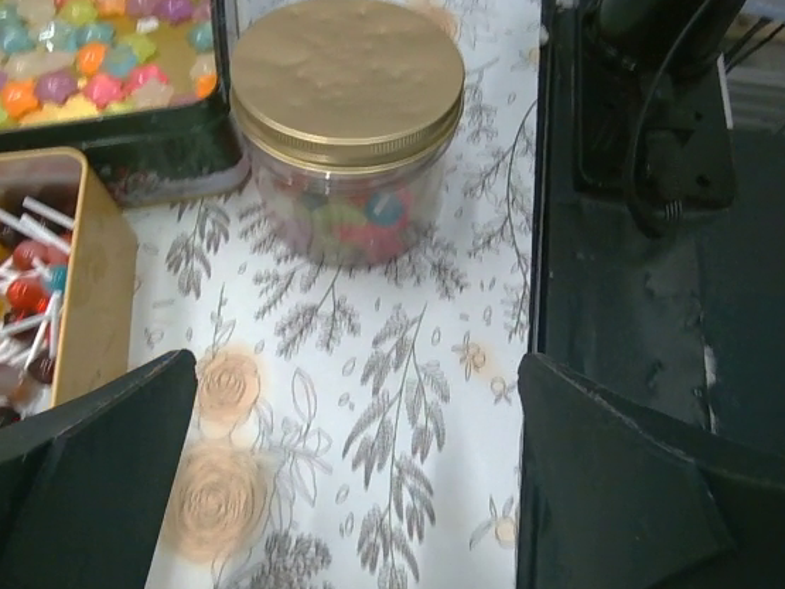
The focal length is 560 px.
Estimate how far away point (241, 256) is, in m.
0.24
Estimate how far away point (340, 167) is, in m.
0.18
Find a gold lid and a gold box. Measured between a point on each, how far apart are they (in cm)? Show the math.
Gold lid: at (350, 84), depth ~ 18.7 cm
Gold box: at (95, 327), depth ~ 19.6 cm
Gap across the image ~ 12.3 cm
Depth gap = 19.6 - 18.7 = 0.9 cm
Distance = sqrt(gap across the image**2 + depth gap**2) = sqrt(12.3**2 + 0.9**2) = 12.3 cm
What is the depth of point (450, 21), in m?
0.31
